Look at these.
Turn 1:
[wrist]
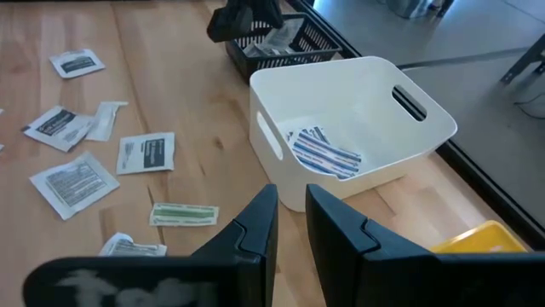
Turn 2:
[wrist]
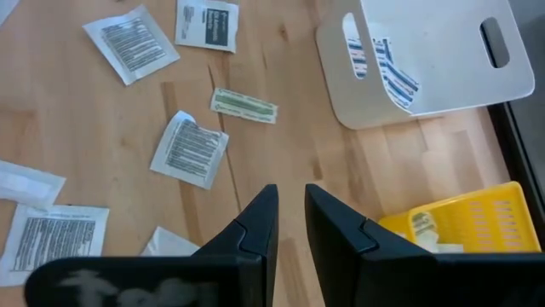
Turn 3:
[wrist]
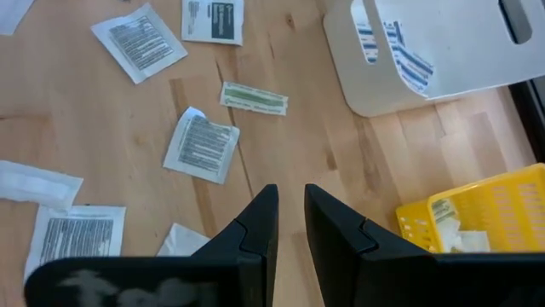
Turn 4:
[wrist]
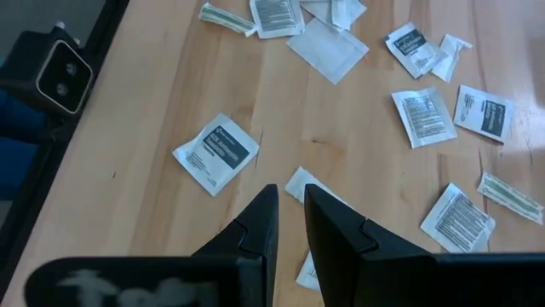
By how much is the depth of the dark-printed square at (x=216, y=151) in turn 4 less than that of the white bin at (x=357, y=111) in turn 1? 15.7 cm.
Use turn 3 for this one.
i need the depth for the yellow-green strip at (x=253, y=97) 25.2 cm.
